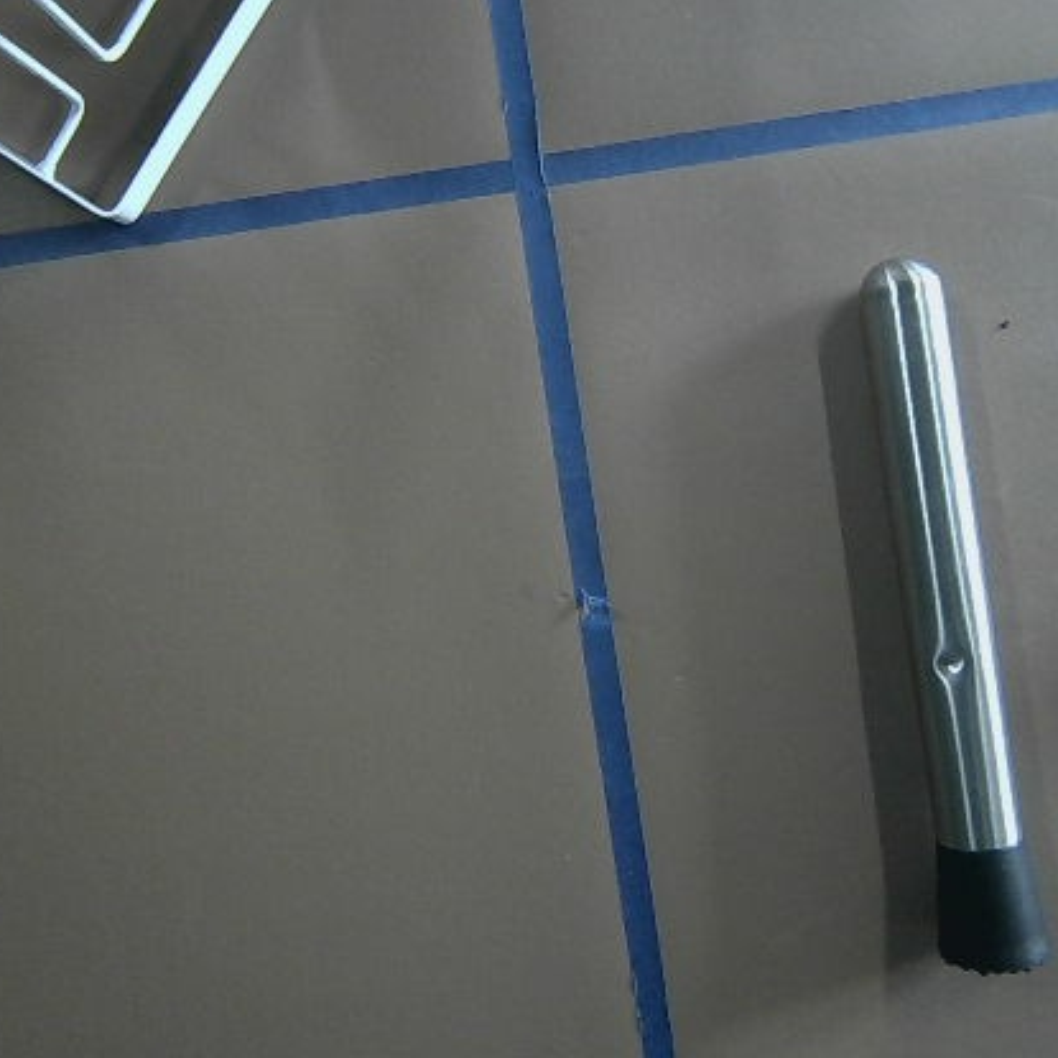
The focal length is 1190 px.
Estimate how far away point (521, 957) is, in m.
0.36
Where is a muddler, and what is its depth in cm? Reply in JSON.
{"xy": [944, 628], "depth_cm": 34.5}
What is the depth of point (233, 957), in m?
0.36
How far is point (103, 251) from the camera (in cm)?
35.9
